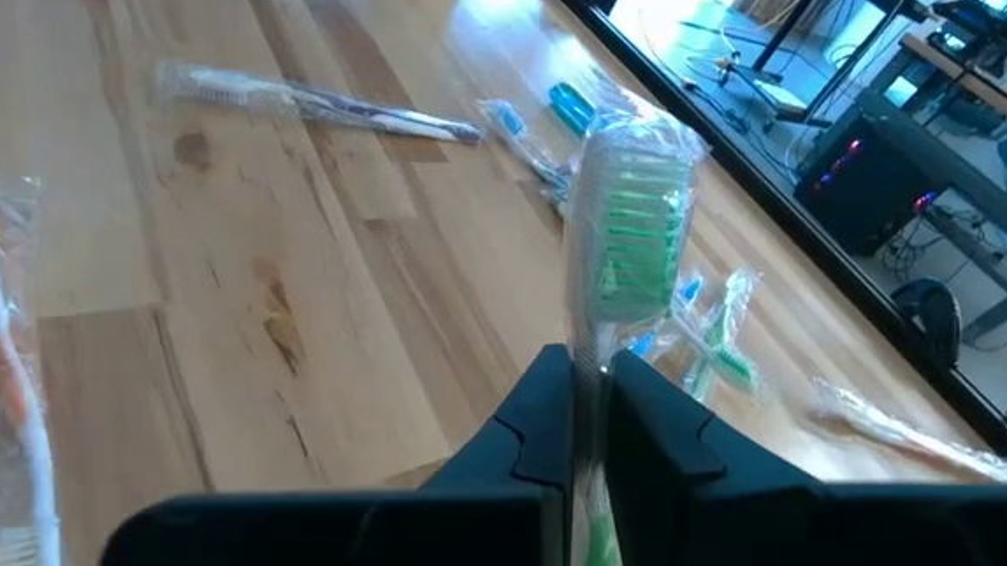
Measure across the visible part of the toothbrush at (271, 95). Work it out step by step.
Physical size ~ 20.1 cm
Edge pixels: (158, 77), (477, 128)
Apparent size = sqrt((477 - 158)**2 + (128 - 77)**2) = 323 px
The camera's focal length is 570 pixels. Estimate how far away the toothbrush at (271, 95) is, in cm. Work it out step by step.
Distance = focal length * physical size / apparent size = 570 * 20.1 / 323 = 35.5 cm
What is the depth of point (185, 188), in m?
0.28
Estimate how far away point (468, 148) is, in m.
0.41
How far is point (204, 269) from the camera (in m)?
0.26
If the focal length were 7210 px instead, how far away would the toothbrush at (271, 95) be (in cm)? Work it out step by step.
Distance = focal length * physical size / apparent size = 7210 * 20.1 / 323 = 448.7 cm
